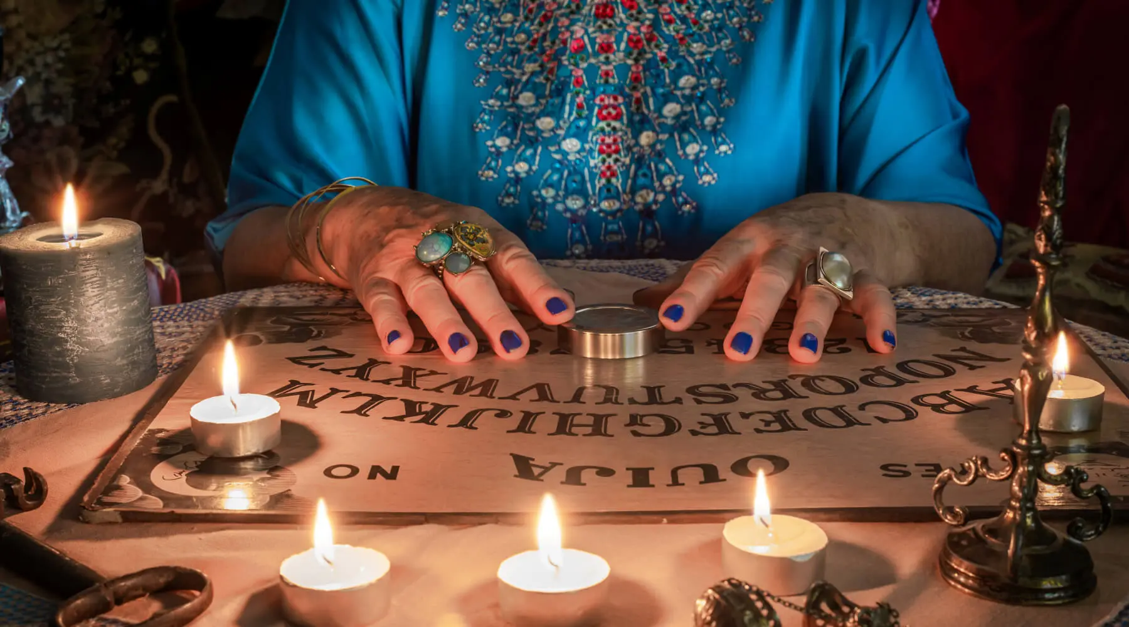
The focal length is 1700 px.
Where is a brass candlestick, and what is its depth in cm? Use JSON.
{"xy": [1021, 528], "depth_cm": 58.7}
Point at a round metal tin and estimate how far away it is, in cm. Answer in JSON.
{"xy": [611, 331], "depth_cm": 80.2}
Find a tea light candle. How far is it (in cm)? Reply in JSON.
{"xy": [773, 548], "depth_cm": 58.8}
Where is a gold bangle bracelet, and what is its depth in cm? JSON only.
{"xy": [324, 211], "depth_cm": 94.5}
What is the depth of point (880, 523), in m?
0.63
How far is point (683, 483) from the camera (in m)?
0.66
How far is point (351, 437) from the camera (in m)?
0.70
